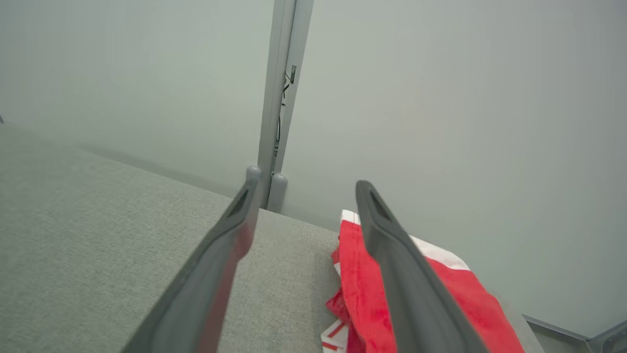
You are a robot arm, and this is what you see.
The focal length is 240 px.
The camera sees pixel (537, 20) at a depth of 35.4 centimetres.
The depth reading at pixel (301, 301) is 23.9 centimetres.
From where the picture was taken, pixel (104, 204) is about 27.7 centimetres away.
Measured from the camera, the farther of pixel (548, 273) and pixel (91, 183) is pixel (548, 273).
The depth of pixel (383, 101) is 46.7 centimetres.
